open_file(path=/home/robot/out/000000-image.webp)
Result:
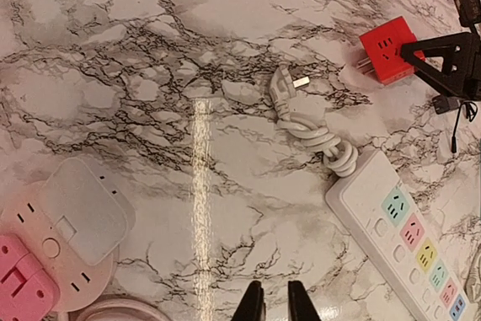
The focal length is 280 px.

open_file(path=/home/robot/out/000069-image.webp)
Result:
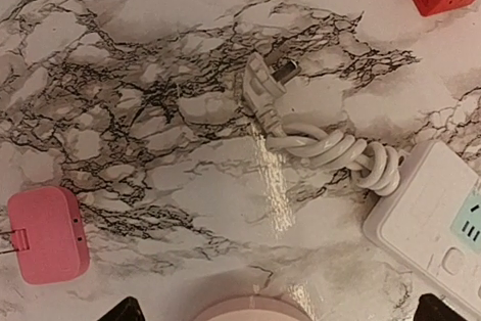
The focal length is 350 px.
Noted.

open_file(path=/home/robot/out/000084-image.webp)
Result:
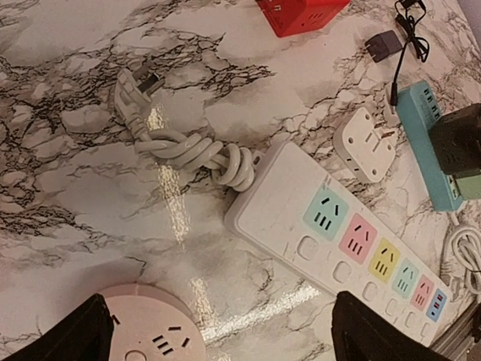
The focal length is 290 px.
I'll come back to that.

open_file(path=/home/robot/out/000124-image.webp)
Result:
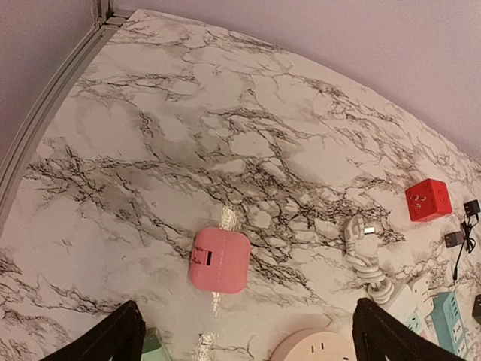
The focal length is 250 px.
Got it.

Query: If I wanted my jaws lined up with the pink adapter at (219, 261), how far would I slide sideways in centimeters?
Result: left by 2.7
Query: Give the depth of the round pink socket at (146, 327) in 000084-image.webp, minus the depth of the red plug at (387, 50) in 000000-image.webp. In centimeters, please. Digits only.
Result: -14.3
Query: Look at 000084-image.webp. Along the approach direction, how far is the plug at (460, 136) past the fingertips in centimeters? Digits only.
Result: 14.0
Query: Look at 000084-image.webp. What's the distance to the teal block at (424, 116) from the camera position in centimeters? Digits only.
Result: 25.8
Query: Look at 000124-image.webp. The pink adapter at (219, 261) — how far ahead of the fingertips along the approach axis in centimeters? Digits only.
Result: 12.9
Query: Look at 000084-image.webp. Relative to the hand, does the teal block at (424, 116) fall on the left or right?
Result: right
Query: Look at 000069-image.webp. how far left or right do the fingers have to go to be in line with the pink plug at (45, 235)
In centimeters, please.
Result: left by 15.5
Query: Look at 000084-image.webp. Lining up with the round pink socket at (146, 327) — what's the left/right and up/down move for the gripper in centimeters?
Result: left by 4.9, down by 8.1
